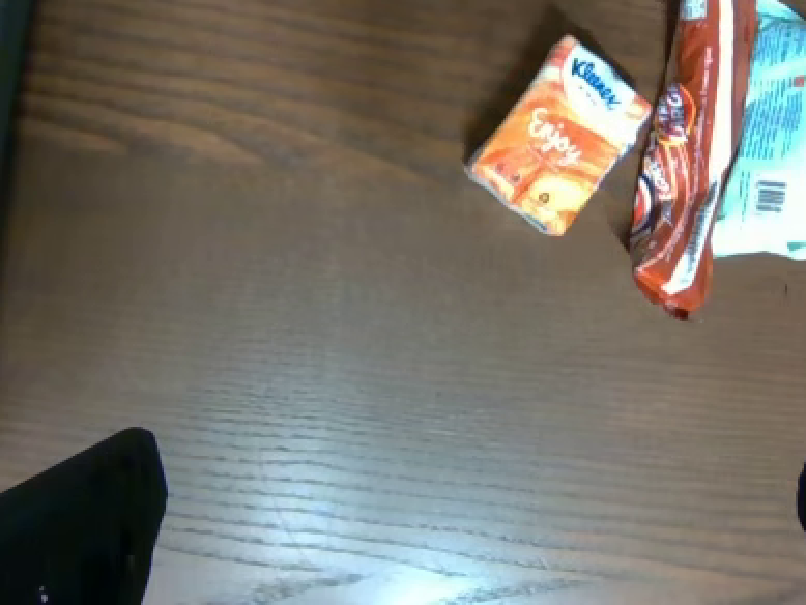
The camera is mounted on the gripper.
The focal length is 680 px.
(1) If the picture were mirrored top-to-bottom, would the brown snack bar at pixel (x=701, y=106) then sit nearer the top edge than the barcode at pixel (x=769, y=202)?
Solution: No.
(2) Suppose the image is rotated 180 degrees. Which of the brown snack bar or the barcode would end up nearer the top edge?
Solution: The barcode.
